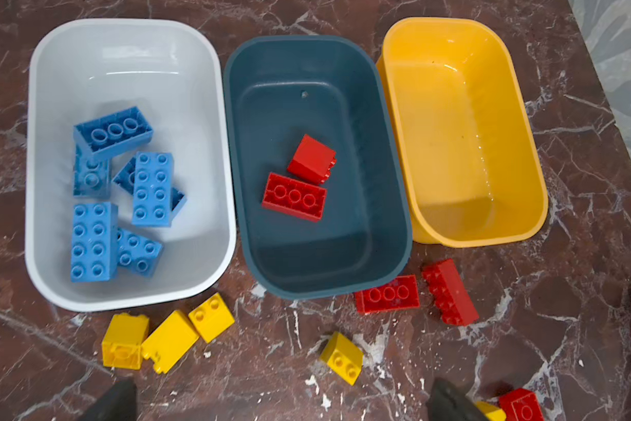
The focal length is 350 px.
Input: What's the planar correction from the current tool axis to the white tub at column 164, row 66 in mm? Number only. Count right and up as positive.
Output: (-126, 41)
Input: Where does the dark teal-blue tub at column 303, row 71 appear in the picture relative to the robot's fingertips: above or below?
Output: above
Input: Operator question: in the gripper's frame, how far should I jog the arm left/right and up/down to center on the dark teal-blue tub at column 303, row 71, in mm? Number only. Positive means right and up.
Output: (28, 33)
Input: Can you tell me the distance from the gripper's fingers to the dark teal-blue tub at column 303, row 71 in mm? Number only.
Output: 364
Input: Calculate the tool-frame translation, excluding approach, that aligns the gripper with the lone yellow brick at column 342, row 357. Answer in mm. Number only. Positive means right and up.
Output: (59, -185)
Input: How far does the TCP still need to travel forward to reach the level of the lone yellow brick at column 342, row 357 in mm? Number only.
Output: 170
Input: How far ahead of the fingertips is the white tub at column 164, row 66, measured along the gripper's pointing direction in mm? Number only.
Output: 335
